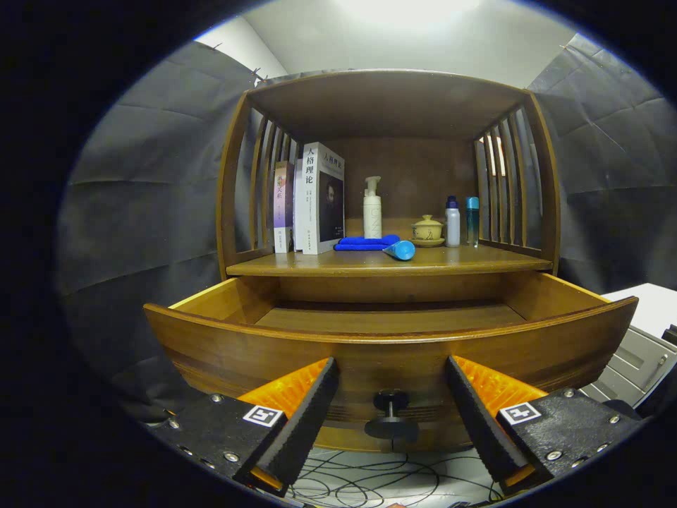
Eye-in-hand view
Judging from the image, how far is the small yellow lidded pot located at x=428, y=230 from the countertop stand books located at x=316, y=197 in cm? Round it.
=> 26
Tell me the distance between the white pump bottle located at x=372, y=208 and the folded blue cloth located at x=362, y=240. In cm, please. Round it.
=> 10
Now determine: the wooden drawer located at x=389, y=349 or the small yellow lidded pot located at x=428, y=230, which is farther from the camera?
=> small yellow lidded pot
Quick one: depth of the countertop stand books located at x=316, y=197 in cm? Round it.
=> 45
